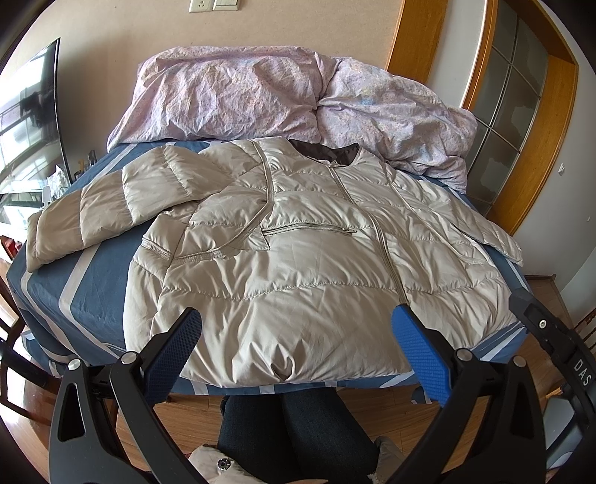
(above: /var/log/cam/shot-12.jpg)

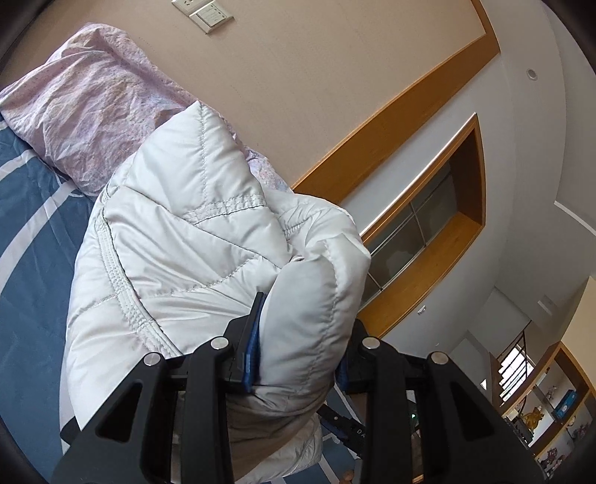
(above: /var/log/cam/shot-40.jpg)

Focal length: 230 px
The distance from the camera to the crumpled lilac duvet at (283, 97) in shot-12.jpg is 51.6 centimetres.
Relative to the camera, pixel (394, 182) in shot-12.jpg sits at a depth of 51.8 centimetres.
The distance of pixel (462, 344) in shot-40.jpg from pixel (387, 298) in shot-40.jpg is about 314.0 centimetres.
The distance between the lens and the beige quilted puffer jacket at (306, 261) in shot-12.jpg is 23.7 centimetres.
